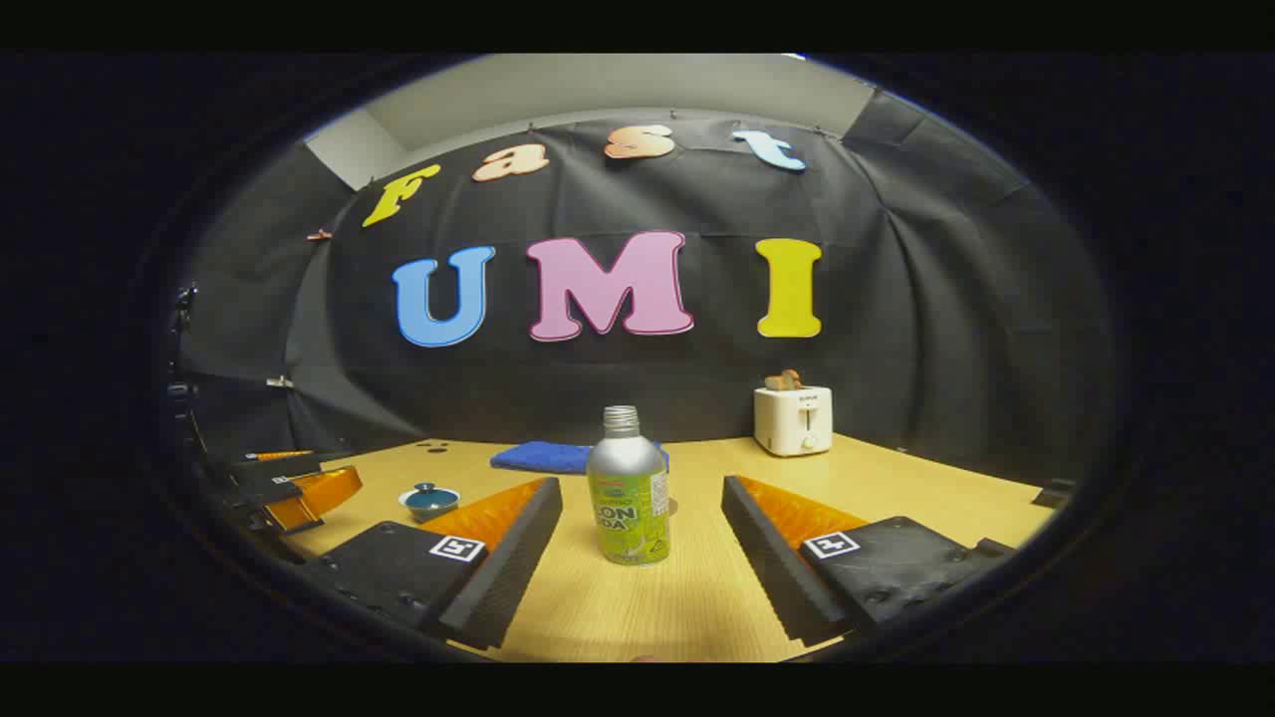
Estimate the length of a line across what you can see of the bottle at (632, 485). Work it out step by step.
Actual size ~ 6.4 cm
Opposite edges: (589, 488), (668, 483)
Apparent size = sqrt((668 - 589)**2 + (488 - 483)**2) = 79 px
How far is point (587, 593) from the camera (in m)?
0.222
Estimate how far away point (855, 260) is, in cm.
66.1
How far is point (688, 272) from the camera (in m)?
0.691
